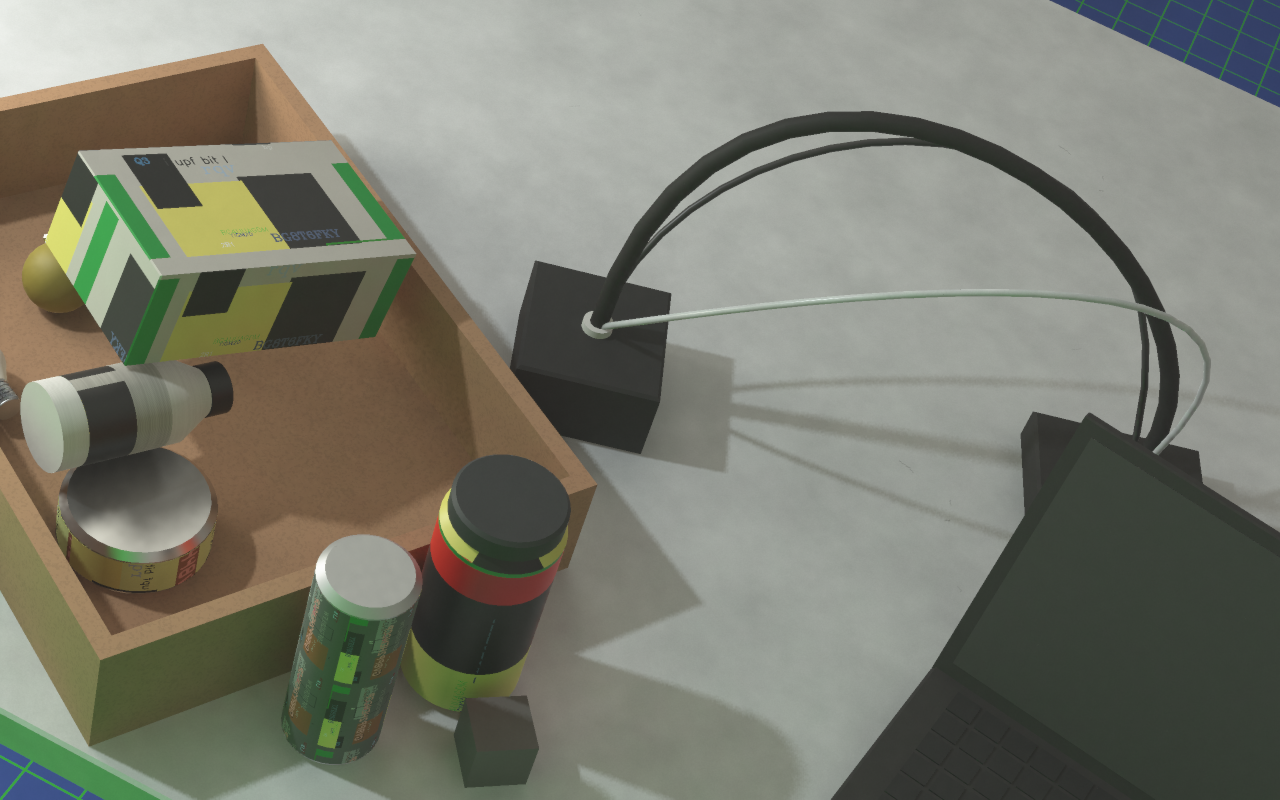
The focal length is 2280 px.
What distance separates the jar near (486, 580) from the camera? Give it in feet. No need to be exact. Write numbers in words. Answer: Four feet.
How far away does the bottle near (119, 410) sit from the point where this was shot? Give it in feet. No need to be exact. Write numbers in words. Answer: Four feet.
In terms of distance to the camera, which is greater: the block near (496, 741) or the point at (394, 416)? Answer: The point at (394, 416).
